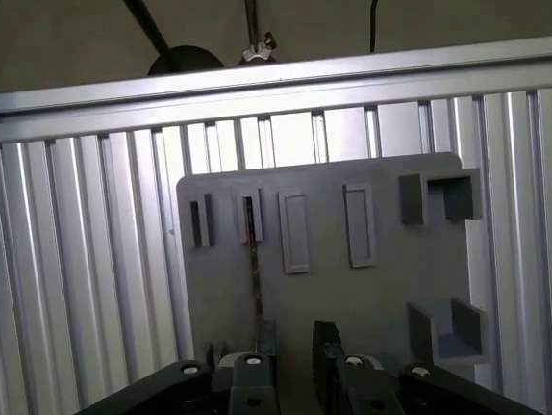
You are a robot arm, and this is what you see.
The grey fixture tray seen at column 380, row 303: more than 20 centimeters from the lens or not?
yes

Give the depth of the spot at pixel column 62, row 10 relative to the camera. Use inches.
41.0 inches

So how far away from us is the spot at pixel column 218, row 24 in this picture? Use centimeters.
105.2 centimeters

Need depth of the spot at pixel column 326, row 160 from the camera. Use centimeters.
28.2 centimeters

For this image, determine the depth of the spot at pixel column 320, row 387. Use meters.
0.130 meters

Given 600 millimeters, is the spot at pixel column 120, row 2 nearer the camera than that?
no

